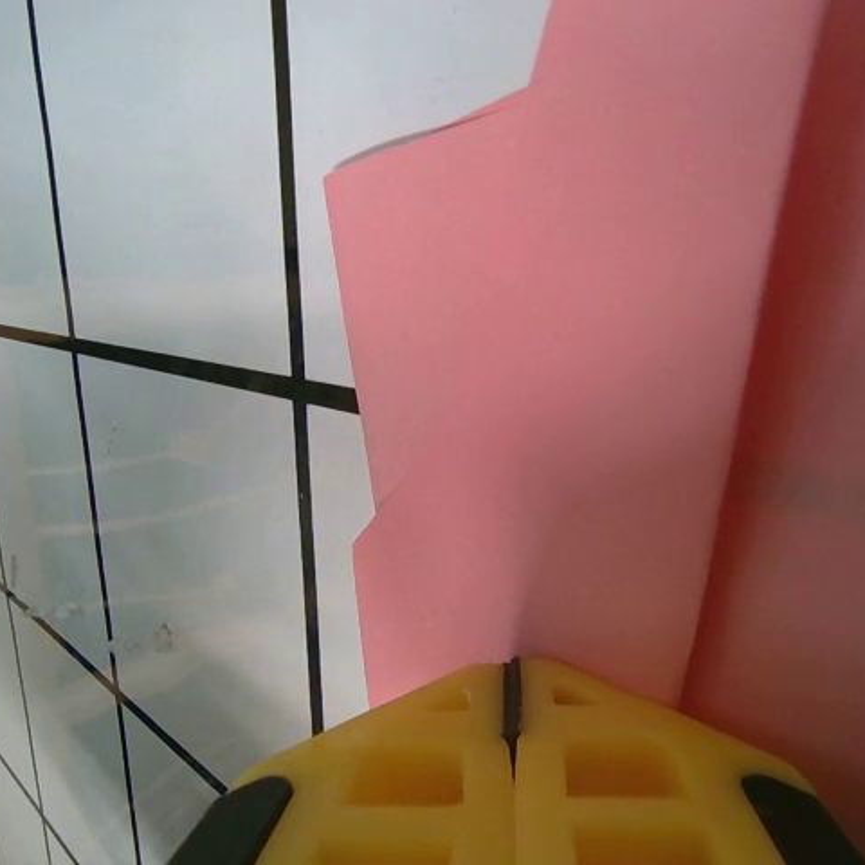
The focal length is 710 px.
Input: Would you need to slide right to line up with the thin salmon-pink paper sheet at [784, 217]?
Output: yes
